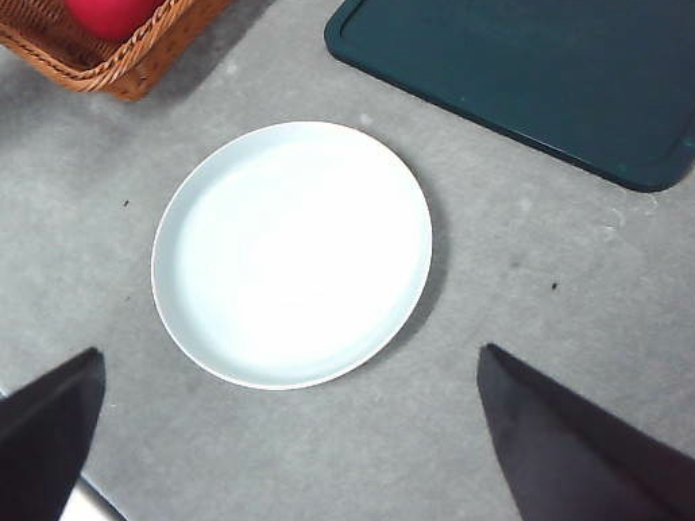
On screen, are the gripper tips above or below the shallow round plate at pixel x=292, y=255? below
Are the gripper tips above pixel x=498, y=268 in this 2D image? no
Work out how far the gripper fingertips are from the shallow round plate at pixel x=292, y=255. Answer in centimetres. 28.0 cm
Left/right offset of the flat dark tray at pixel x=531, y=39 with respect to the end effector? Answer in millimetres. right by 168 mm
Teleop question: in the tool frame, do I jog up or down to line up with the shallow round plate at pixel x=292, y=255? down
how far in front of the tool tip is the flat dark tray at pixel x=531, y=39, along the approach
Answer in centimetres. 34.3 cm
